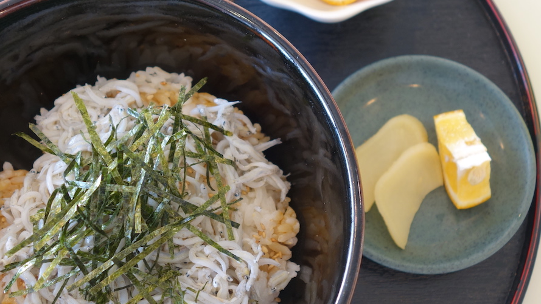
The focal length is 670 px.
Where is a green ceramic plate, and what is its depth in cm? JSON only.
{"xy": [436, 211], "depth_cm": 30.2}
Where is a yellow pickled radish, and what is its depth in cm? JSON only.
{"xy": [407, 188], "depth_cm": 29.4}
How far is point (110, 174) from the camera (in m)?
0.235
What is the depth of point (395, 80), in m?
0.312
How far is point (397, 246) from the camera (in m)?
0.289
